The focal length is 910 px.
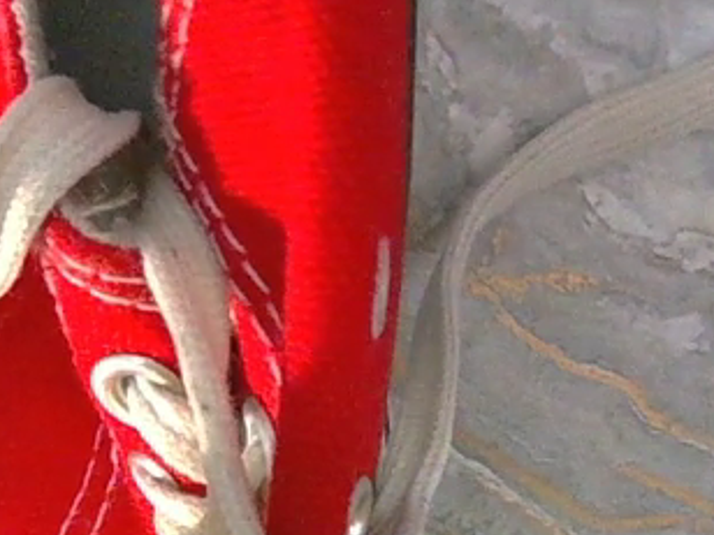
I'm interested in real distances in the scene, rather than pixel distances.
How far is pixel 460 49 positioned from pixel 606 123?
0.073ft

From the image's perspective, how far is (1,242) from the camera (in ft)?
0.238

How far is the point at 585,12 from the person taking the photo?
12.5 centimetres

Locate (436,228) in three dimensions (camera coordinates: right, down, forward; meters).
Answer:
(0.011, -0.005, 0.125)

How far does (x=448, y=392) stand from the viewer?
120 millimetres

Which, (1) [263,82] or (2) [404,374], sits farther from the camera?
(2) [404,374]

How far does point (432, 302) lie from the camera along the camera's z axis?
0.124 metres

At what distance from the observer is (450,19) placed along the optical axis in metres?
0.124

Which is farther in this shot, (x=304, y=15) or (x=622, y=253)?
(x=622, y=253)

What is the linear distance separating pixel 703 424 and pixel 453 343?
37 mm

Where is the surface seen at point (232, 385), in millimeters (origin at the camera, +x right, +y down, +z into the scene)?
(-10, 9, 71)

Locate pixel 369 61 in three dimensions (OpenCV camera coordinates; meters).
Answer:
(0.001, -0.015, 0.066)

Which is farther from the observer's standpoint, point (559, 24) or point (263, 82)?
point (559, 24)

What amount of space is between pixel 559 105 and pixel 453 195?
19 millimetres

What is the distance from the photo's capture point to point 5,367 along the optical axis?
0.299 feet

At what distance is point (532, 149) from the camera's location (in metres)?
0.125

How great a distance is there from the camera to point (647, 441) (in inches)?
5.05

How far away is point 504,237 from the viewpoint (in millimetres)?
125

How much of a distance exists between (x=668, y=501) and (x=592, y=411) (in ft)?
0.054
